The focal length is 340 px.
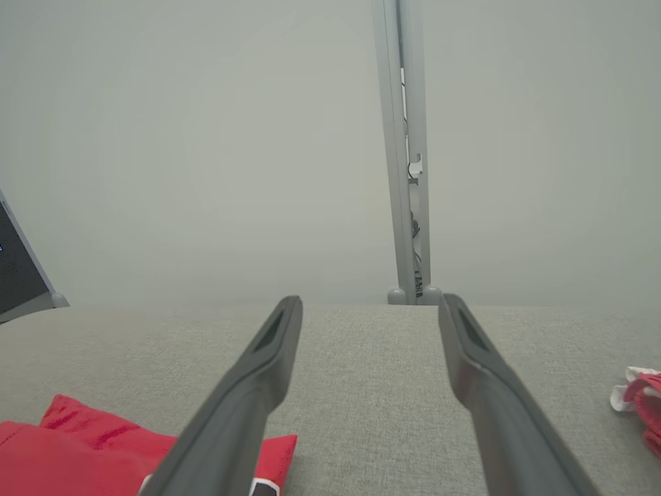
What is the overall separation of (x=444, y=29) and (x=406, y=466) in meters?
0.59

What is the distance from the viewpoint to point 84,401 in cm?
31.4

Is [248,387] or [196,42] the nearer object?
[248,387]

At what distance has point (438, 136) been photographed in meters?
0.58

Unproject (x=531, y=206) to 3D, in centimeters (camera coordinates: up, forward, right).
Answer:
(7.4, 56.9, 35.2)

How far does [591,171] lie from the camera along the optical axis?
1.712ft

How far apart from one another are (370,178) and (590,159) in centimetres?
36.7

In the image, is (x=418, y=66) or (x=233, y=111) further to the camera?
(x=233, y=111)

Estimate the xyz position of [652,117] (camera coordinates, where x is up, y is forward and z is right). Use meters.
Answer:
(0.201, 0.471, 0.488)

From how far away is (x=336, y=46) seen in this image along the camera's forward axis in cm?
58.2

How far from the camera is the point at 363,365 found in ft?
0.98

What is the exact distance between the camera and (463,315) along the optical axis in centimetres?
9.0

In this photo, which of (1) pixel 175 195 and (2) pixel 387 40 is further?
(1) pixel 175 195

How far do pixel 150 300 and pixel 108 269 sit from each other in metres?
0.13

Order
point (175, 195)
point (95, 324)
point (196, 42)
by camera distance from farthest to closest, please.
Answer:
point (175, 195) → point (196, 42) → point (95, 324)

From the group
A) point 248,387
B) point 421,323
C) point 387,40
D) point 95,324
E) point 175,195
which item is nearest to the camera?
point 248,387

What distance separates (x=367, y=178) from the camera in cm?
63.9

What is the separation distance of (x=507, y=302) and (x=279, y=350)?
0.67m

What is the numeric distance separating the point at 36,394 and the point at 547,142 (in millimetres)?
740

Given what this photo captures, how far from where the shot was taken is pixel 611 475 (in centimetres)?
16.8

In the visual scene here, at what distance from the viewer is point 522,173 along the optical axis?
558 millimetres

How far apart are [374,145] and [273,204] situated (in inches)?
9.40

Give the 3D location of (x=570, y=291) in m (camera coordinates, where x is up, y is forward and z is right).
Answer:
(-0.081, 0.594, 0.454)
